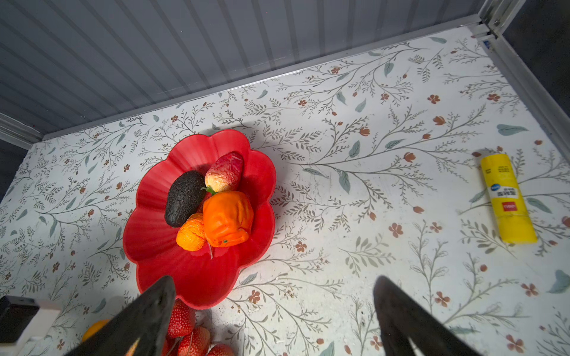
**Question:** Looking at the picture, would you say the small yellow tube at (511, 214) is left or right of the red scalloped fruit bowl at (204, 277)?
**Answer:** Right

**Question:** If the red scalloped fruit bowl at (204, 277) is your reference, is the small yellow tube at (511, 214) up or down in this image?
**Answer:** Up

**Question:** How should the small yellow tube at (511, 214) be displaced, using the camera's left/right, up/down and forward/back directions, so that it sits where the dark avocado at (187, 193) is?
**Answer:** 403 mm left, then 12 mm up, then 100 mm forward

